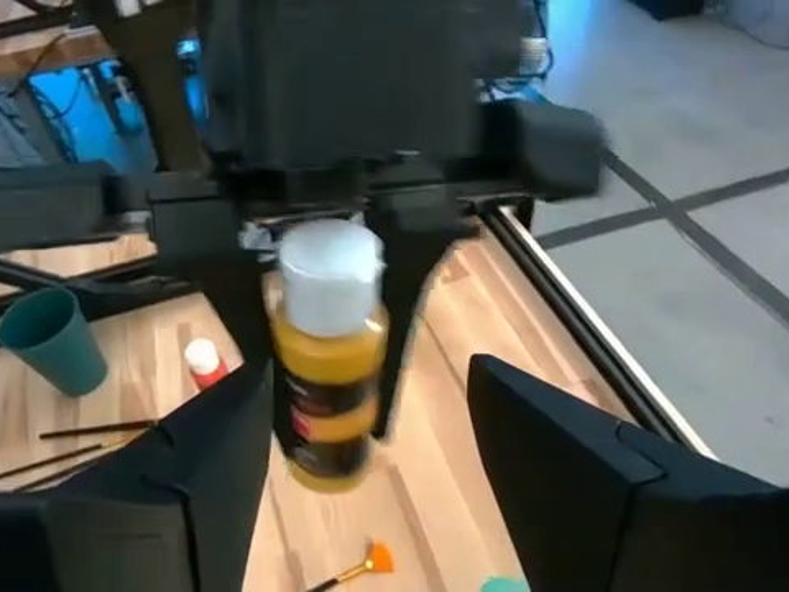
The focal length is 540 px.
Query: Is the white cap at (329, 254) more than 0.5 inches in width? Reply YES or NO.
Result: YES
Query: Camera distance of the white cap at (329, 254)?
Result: The depth is 14.5 centimetres.
